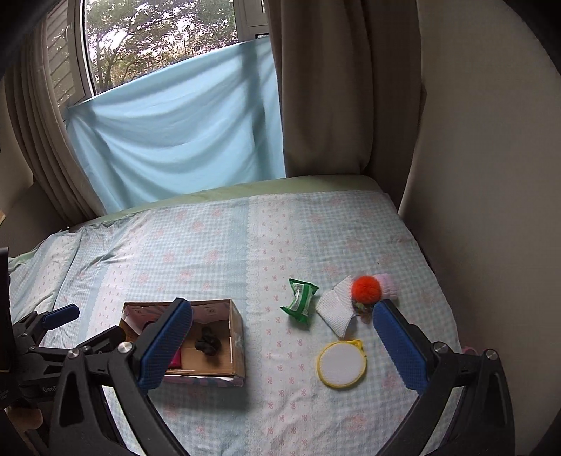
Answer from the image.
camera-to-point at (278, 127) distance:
865 millimeters
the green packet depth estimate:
443 millimeters
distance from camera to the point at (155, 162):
892 millimeters
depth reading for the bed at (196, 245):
636 millimeters
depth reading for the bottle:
no bottle in this image
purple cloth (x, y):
purple cloth not found
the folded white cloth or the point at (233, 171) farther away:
the point at (233, 171)
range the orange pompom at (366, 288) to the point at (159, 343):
431 millimeters
